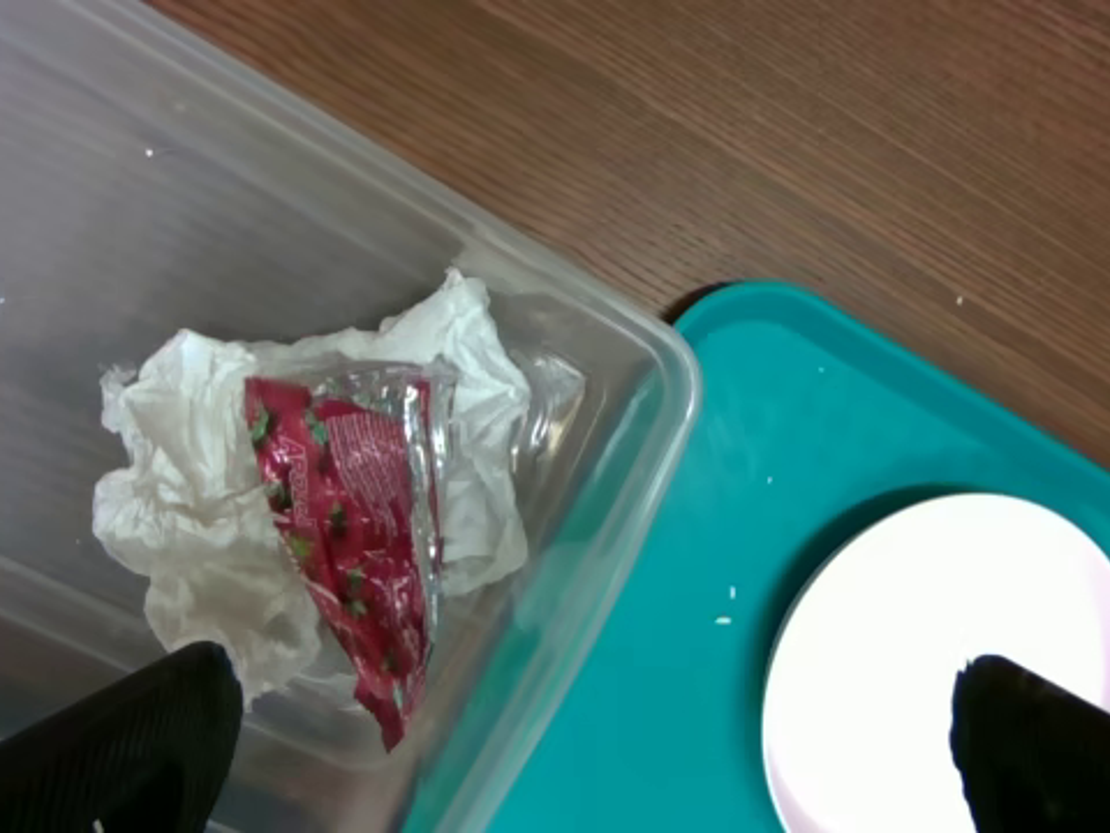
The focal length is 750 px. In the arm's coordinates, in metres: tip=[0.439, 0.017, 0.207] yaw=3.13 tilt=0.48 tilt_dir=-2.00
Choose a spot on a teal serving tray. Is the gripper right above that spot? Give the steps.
Teal serving tray: pixel (840, 431)
Going straight down, the gripper lands at: (494, 501)
Error right in the picture ≈ 0.152 m
Error up in the picture ≈ 0.025 m
Picture right, in the arm's axes = (cos(yaw), sin(yaw)) = (cos(3.13), sin(3.13)) = (-1.000, 0.012)
Picture up, in the arm's axes = (-sin(yaw), cos(yaw)) = (-0.012, -1.000)
Move = error right × picture right + error up × picture up = 0.152 × (-1.000, 0.012) + 0.025 × (-0.012, -1.000) = (-0.152, -0.023) m
New position = tip + move = (0.439, 0.017) + (-0.152, -0.023) = (0.287, -0.006) m
Distance to move = √((-0.152)² + (-0.023)²) = 0.154 m
Lined up (within 0.02 m)? 0.154 ≥ 0.02, so no
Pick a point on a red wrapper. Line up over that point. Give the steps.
Red wrapper: pixel (352, 431)
Going straight down, the gripper lands at: (494, 501)
Error right in the picture ≈ -0.046 m
Error up in the picture ≈ 0.025 m
Picture right, in the arm's axes = (cos(yaw), sin(yaw)) = (cos(3.13), sin(3.13)) = (-1.000, 0.012)
Picture up, in the arm's axes = (-sin(yaw), cos(yaw)) = (-0.012, -1.000)
Move = error right × picture right + error up × picture up = -0.046 × (-1.000, 0.012) + 0.025 × (-0.012, -1.000) = (0.046, -0.026) m
New position = tip + move = (0.439, 0.017) + (0.046, -0.026) = (0.485, -0.009) m
Distance to move = √(0.046² + (-0.026)²) = 0.053 m
Lined up already (within 0.02 m)? 0.053 ≥ 0.02, so no
